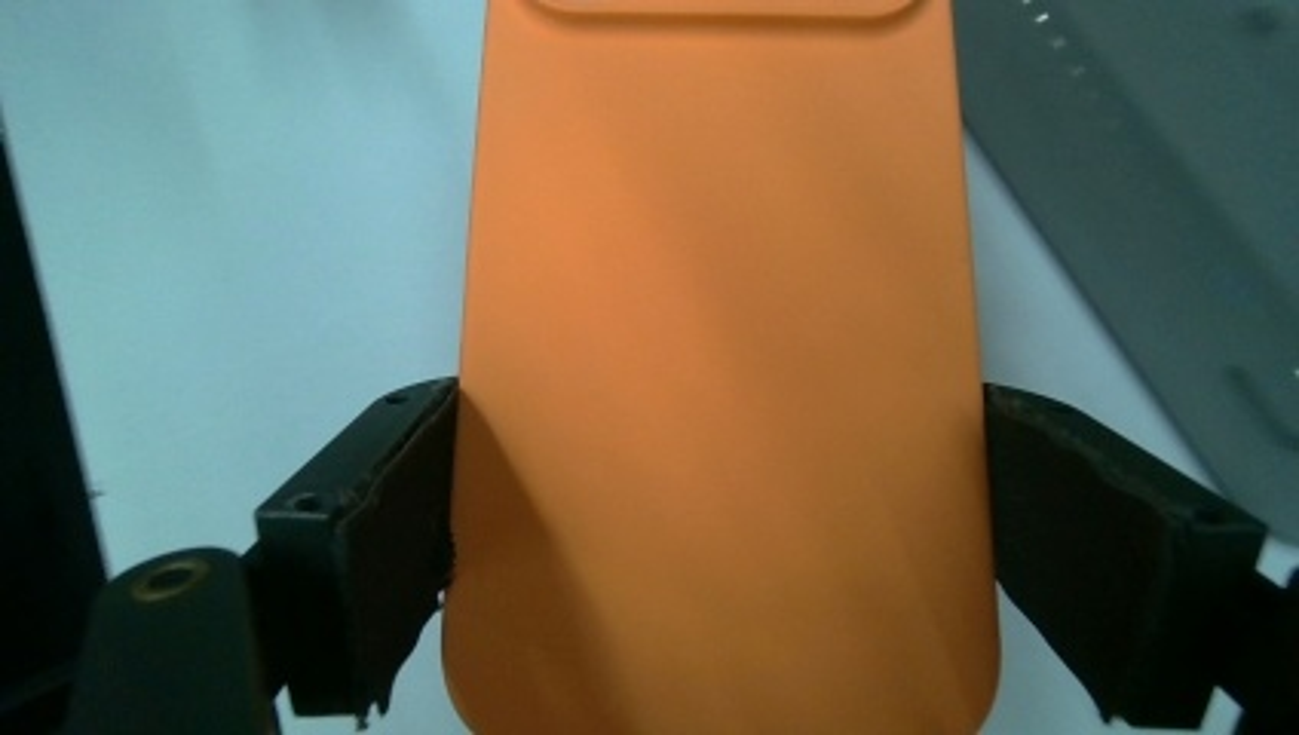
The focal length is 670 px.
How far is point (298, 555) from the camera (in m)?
0.057
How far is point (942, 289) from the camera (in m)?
0.083
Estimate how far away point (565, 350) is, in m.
0.083
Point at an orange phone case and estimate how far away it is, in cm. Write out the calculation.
Position in the image: (718, 512)
Edges: (464, 367), (975, 367)
Size in pixels = 975 − 464 = 511 px
Physical size ≈ 6.3 cm
Distance from the camera = focal length × physical size / size in pixels = 670 × 6.3 / 511 = 8.3 cm
